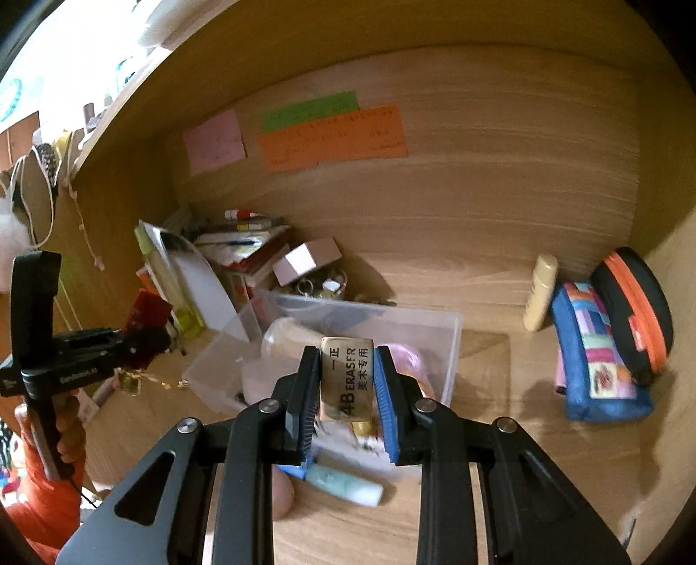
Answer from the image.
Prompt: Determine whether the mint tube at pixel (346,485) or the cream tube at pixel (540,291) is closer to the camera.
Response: The mint tube.

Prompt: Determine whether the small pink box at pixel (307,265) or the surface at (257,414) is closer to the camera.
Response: The surface at (257,414).

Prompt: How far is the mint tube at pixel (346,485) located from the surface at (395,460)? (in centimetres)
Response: Approximately 17.2 centimetres.

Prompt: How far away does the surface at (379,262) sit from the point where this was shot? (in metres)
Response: Approximately 0.387 metres.

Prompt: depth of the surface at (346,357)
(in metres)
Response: Approximately 0.117 metres.

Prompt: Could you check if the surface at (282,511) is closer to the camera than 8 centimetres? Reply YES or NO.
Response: NO.

